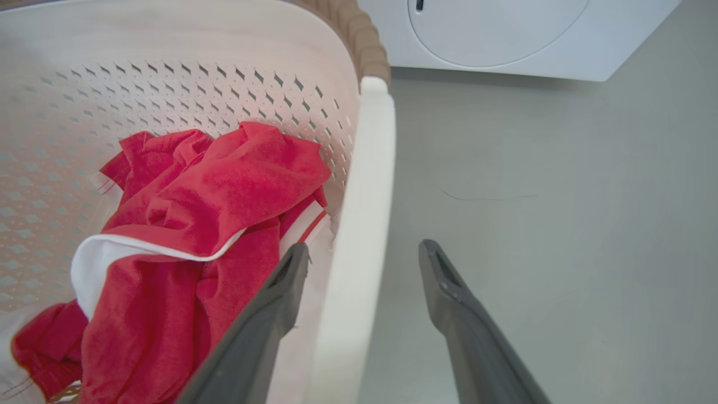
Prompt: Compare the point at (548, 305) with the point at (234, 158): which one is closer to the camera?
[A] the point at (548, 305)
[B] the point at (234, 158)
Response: B

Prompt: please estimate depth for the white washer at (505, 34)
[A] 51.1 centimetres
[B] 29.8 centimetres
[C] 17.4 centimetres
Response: C

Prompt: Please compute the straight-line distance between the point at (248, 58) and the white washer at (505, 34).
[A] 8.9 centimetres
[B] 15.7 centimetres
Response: B

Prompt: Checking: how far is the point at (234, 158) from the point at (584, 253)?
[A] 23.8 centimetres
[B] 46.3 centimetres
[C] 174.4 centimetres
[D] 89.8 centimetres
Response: A

